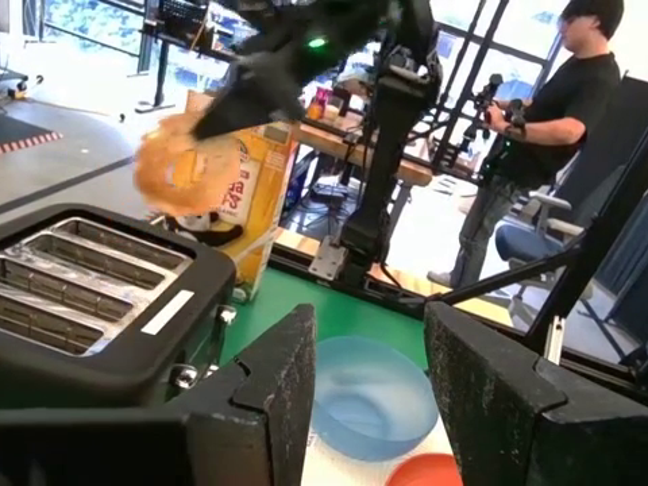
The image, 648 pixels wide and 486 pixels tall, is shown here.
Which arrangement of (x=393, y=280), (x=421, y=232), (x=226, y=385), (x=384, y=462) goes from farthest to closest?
(x=421, y=232) > (x=393, y=280) > (x=384, y=462) > (x=226, y=385)

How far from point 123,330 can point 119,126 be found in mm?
3929

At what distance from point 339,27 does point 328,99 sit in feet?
6.846

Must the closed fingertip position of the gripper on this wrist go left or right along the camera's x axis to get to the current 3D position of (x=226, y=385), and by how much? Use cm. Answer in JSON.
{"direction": "left", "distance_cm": 2.6}

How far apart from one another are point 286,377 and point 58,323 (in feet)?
1.168

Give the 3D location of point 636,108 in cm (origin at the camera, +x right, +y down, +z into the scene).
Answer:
(224.7, -96.5, 308.6)

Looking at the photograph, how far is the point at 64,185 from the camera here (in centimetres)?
263.6

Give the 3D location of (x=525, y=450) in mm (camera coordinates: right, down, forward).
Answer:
(29, 30, 61)

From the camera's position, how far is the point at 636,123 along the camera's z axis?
3022mm

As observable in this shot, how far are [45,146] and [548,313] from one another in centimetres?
331.6

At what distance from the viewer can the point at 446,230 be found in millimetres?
3419

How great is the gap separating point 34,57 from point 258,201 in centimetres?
460.3

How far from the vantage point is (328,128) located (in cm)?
219.3

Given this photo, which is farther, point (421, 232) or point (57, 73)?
point (57, 73)

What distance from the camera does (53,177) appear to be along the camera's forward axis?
8.787ft

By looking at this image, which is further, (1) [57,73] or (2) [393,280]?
(1) [57,73]

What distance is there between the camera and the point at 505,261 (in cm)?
262.5

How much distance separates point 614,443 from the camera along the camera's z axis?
0.146ft

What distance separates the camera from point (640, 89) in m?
3.143

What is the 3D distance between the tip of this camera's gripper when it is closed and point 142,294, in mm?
345

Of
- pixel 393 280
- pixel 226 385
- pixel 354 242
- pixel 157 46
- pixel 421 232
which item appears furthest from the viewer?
pixel 157 46

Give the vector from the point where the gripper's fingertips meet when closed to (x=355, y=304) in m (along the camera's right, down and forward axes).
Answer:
(0.047, 0.094, 0.700)

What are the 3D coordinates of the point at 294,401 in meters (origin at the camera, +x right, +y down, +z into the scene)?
(-0.005, 0.028, 0.077)

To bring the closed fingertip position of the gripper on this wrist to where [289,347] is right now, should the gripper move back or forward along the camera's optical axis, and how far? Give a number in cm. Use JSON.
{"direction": "back", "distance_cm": 3.0}

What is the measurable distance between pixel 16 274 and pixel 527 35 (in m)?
3.992

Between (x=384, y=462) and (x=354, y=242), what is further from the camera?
(x=354, y=242)

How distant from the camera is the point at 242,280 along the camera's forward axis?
2.260 feet
